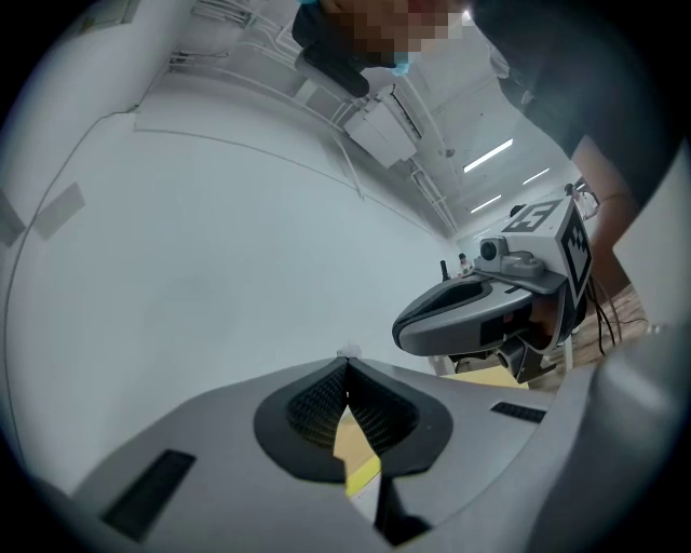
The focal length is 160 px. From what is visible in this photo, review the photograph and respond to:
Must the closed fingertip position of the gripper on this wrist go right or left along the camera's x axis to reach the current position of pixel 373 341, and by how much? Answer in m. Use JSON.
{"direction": "right", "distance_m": 0.132}

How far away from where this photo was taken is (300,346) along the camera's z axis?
0.546 m

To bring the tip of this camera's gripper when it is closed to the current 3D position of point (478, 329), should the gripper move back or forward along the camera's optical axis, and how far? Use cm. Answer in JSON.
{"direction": "back", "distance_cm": 2.8}

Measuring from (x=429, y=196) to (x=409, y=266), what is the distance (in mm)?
2346

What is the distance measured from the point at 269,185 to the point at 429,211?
4.699 m

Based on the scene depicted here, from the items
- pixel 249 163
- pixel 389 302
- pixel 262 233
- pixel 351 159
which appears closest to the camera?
pixel 262 233

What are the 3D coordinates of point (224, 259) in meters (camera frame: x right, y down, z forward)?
(-0.409, -0.057, 0.474)

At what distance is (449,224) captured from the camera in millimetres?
4708

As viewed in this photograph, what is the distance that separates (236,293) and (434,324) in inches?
21.74

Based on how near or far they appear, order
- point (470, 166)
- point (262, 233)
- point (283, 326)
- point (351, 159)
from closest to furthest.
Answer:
point (283, 326)
point (262, 233)
point (351, 159)
point (470, 166)

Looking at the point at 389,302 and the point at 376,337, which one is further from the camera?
the point at 389,302

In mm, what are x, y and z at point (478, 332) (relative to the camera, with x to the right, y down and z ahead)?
(83, 34, 82)

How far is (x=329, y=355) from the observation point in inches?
23.84

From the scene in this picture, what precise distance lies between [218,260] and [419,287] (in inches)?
62.97

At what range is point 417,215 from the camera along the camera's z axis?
119.91 inches

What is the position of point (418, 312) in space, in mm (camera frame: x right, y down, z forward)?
(56, 28, 119)

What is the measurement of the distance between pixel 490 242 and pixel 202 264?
661mm

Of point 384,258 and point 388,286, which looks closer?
point 388,286

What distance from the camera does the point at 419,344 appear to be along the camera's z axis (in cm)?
10.1

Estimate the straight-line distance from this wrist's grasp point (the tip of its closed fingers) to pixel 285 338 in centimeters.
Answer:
49.1

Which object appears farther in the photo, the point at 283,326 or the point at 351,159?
the point at 351,159

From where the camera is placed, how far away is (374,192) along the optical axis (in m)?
1.747

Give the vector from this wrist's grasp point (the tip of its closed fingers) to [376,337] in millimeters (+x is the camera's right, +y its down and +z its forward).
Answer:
(154, 271, 724)

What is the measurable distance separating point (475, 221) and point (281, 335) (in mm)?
7077

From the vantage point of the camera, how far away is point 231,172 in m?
0.598

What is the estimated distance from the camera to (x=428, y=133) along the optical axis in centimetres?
216.6

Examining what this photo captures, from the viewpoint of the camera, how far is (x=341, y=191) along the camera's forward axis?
121.7cm
